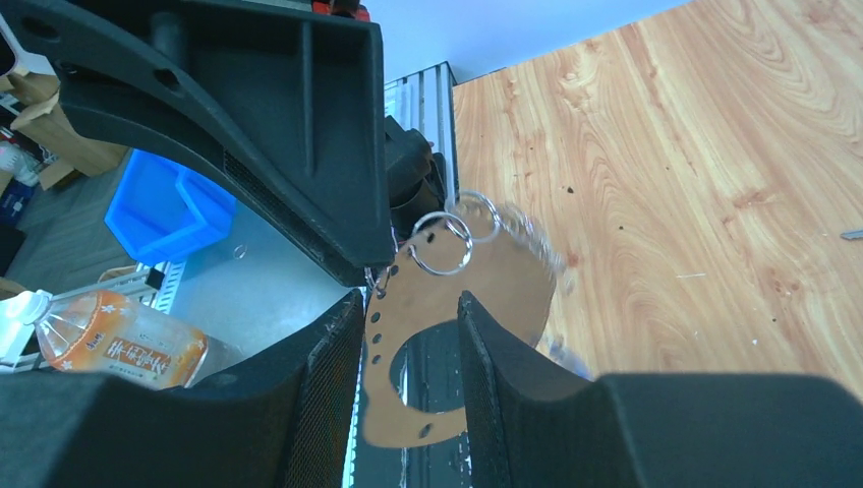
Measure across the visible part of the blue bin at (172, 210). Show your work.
Real size ~ 18.8 cm
Opposite edges: (115, 194), (221, 239)
Size in pixels = sqrt((221 - 115)**2 + (239 - 194)**2) = 115 px
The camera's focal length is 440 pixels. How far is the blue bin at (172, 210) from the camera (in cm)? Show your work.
Distance = focal length * real size / size in pixels = 440 * 18.8 / 115 = 71.9 cm
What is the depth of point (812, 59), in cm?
45.4
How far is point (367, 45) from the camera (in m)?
0.144
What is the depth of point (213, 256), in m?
0.689
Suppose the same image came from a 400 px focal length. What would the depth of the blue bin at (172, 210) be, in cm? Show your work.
Distance = focal length * real size / size in pixels = 400 * 18.8 / 115 = 65.4 cm
